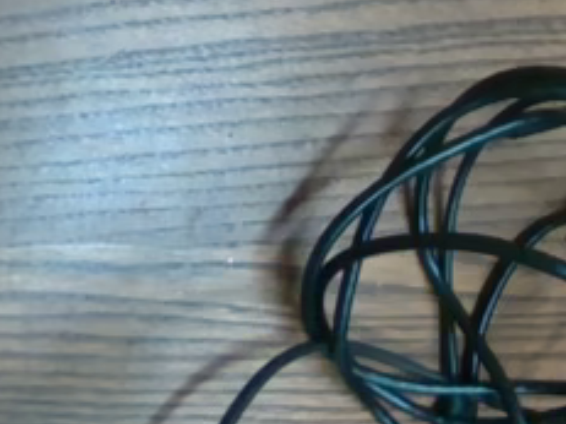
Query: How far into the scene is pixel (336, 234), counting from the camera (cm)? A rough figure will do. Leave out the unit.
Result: 27
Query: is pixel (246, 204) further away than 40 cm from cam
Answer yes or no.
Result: No.
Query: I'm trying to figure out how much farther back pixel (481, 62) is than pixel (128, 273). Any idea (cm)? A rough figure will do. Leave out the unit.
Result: 5
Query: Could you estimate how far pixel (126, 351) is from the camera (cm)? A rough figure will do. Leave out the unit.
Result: 25
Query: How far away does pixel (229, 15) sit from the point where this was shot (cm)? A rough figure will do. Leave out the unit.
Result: 26
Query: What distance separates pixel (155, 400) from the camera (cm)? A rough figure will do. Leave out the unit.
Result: 25
